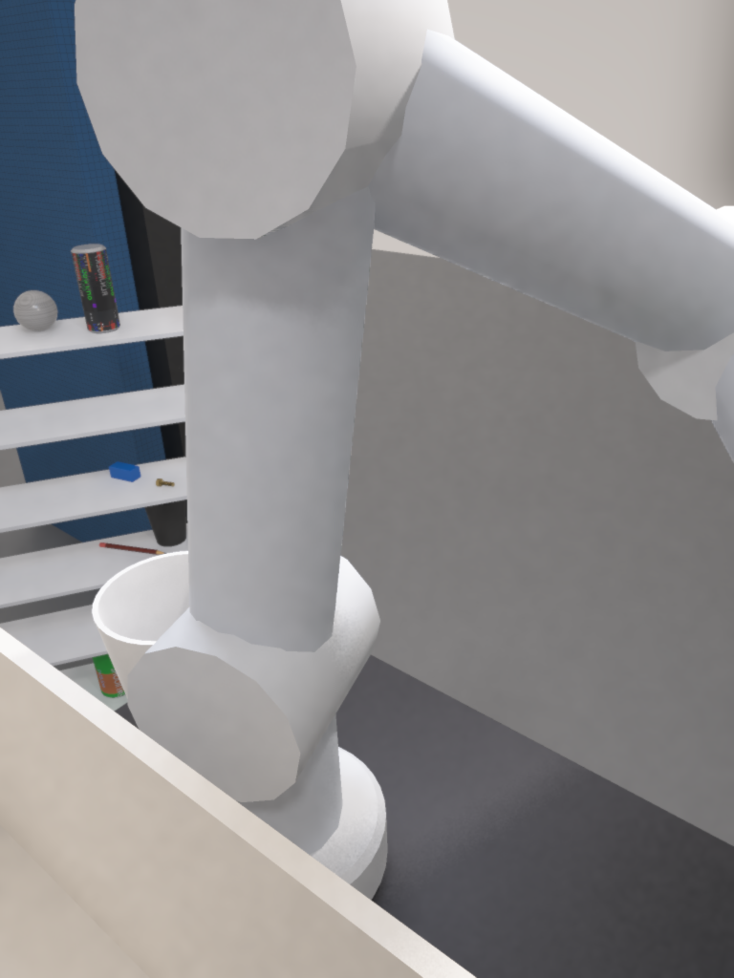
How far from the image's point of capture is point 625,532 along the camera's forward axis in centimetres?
209.0

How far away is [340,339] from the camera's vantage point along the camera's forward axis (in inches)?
10.10

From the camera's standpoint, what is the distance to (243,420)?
0.262 m

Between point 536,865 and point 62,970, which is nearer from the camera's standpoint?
point 62,970

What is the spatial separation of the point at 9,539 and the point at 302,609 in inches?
83.29

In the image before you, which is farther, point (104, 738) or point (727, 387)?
point (727, 387)

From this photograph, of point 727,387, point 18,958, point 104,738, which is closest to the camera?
point 104,738

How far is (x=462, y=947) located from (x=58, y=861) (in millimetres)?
201

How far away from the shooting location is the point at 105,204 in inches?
60.60

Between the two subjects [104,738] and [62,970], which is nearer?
[104,738]

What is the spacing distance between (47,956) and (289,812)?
0.455 ft

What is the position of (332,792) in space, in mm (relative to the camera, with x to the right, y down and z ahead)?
(-17, 147, 380)

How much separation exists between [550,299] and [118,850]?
28.0 cm

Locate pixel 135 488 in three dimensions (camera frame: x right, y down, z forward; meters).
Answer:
(-0.425, -0.001, 1.439)

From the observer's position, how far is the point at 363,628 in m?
0.364

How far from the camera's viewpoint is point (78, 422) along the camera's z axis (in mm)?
1340

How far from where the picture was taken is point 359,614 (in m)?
0.361

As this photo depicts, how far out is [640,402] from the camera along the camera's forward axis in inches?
113.30

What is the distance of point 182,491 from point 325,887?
1251mm

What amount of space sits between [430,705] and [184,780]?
286 mm

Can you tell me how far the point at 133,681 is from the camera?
32.7 cm

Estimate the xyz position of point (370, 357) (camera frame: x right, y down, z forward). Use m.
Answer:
(0.015, -0.578, 3.452)

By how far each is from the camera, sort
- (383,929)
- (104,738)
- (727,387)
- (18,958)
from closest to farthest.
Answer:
(383,929) < (104,738) < (727,387) < (18,958)
